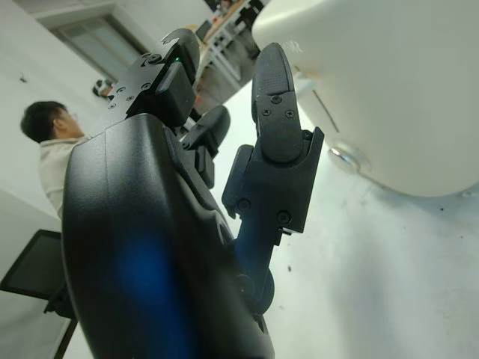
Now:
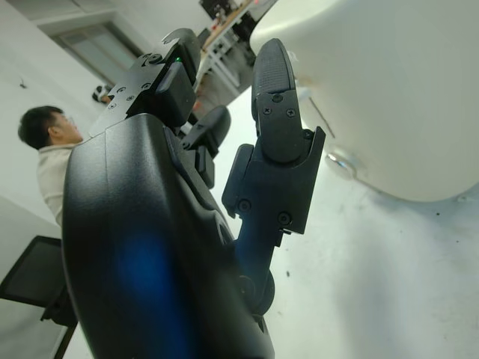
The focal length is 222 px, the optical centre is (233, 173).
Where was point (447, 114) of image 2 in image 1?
[454, 107]
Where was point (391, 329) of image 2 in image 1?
[393, 325]
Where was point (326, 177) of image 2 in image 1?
[329, 172]
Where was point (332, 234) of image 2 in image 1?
[334, 229]
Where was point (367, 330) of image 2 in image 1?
[368, 326]
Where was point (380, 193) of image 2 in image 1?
[384, 188]
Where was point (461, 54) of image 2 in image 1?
[470, 45]
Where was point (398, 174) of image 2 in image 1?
[402, 169]
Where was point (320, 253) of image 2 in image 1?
[322, 248]
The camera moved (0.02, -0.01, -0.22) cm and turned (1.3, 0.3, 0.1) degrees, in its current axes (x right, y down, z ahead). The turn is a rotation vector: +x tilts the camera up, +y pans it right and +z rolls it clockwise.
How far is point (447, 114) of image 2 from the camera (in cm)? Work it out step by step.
Same point in image 1: (454, 107)
Lens distortion: too large to triangulate
Estimated depth ≈ 10.9 cm
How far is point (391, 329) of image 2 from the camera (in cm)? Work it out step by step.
Same point in image 1: (393, 325)
Lens distortion: small
With the camera's turn undone = (393, 325) rotated by (-1.3, -0.3, -0.1) degrees = (394, 332)
Parallax in x = 394 - 391 = 3 px, too small to triangulate
Estimated depth ≈ 13.4 cm
